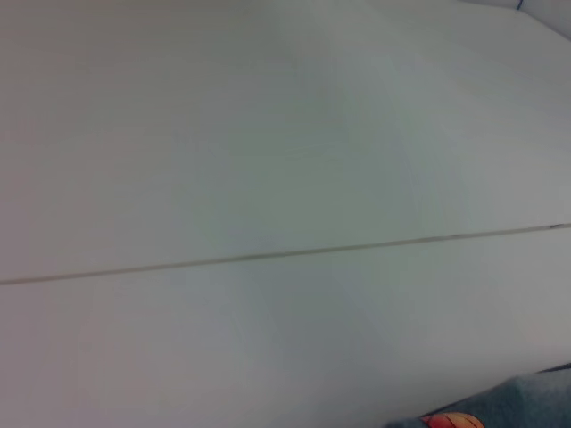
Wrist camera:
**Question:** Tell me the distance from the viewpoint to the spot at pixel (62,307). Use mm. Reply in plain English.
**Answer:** The spot at pixel (62,307) lies at roughly 297 mm from the camera.

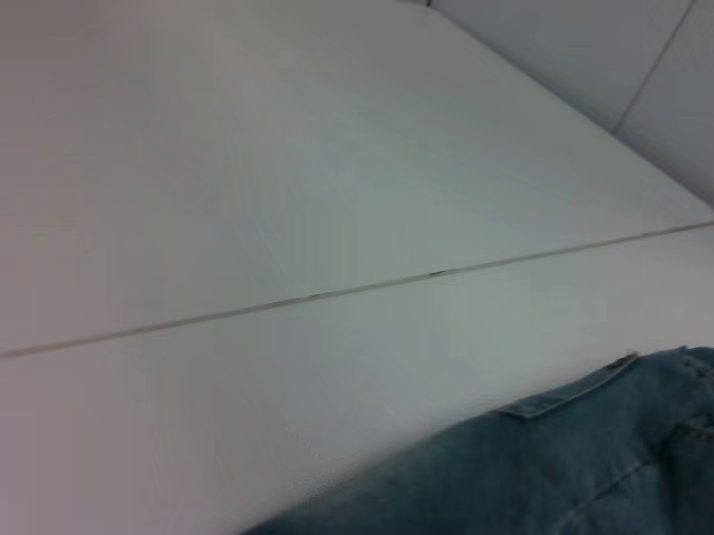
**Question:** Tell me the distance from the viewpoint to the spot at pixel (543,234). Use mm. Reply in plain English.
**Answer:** The spot at pixel (543,234) lies at roughly 618 mm from the camera.

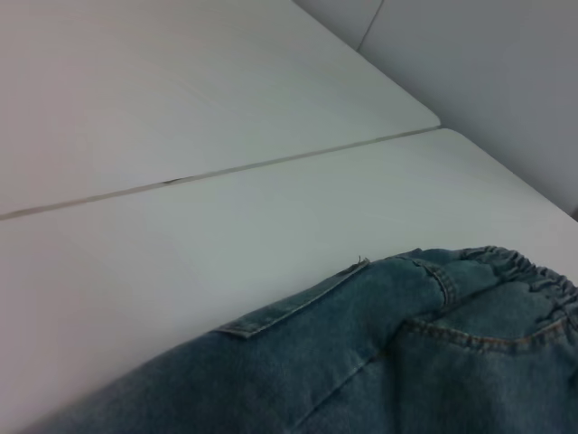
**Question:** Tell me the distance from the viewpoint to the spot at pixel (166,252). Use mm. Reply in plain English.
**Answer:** The spot at pixel (166,252) lies at roughly 351 mm from the camera.

